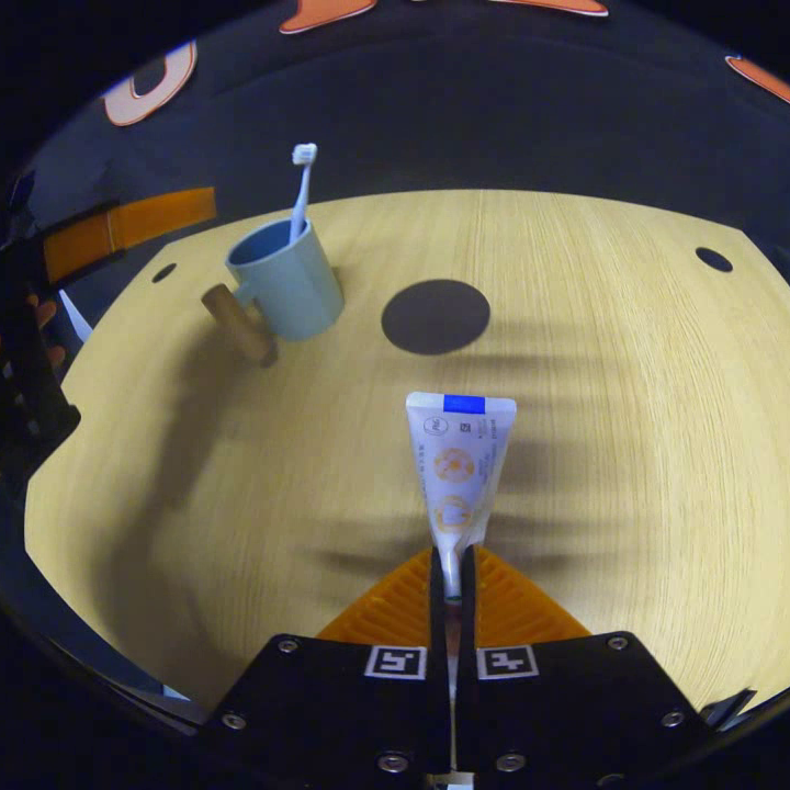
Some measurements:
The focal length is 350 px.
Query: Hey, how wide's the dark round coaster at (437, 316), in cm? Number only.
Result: 9.8
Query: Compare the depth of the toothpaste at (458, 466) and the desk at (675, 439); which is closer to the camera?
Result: toothpaste
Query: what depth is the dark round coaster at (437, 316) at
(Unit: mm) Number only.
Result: 305
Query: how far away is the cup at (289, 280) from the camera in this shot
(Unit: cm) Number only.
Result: 24.8
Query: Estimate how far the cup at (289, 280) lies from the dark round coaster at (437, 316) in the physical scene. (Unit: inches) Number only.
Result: 5.3
